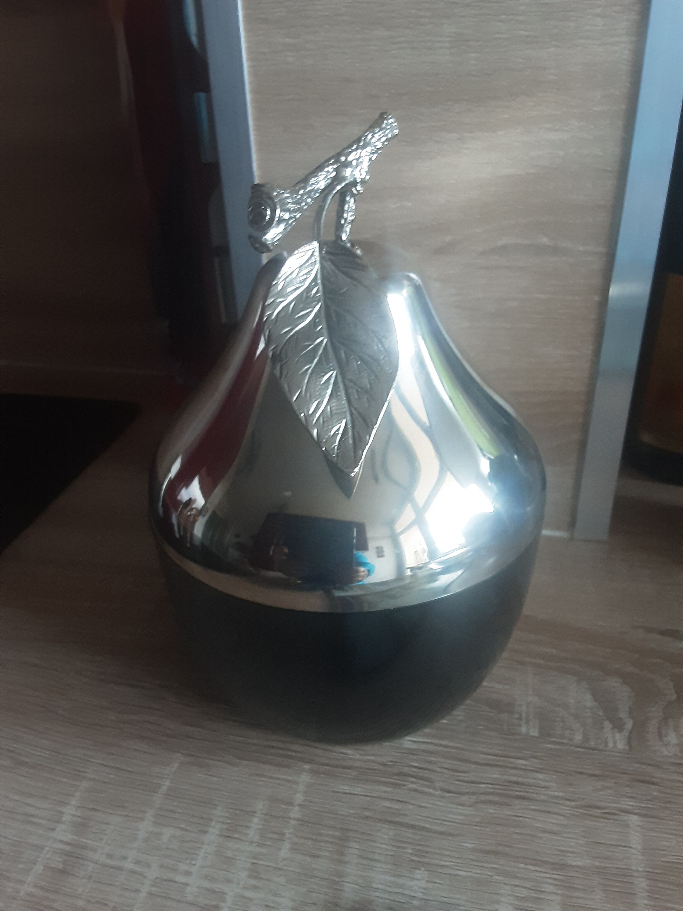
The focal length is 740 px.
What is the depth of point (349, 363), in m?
0.195
